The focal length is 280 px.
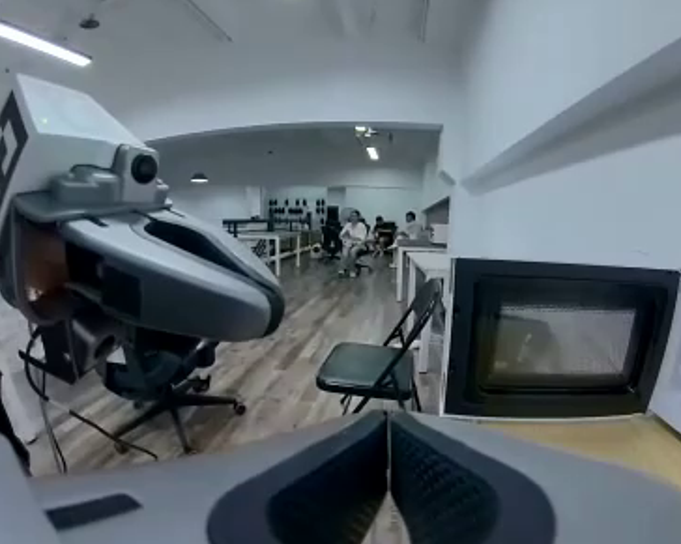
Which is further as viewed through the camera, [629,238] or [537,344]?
[629,238]

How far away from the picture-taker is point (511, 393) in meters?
0.34

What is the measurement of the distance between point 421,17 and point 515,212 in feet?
8.69

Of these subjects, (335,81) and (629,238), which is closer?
(629,238)

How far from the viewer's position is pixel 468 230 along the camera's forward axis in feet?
9.58

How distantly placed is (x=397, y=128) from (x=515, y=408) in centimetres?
354.4

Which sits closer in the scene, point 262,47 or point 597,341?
point 597,341

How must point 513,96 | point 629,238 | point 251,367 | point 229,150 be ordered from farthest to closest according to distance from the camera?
point 229,150
point 251,367
point 513,96
point 629,238

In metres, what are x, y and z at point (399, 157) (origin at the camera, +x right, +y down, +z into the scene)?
(0.972, -1.968, 4.569)

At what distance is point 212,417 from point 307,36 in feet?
13.52

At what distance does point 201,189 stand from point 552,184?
5.54 meters

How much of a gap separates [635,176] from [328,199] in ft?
15.12

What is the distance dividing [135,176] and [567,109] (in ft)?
4.20

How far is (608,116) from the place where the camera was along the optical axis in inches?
26.71

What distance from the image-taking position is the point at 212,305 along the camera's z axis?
4.56 inches

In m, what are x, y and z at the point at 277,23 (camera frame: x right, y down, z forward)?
(-0.888, -3.085, 2.886)

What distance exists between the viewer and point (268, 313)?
4.98 inches

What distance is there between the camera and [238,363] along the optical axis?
80.49 inches

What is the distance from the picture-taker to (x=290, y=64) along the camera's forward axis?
124.31 inches

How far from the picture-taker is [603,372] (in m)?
0.30

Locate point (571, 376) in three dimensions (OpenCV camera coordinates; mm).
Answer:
(338, 159, 320)

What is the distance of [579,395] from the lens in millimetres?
307

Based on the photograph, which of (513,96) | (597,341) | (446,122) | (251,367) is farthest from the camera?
(446,122)
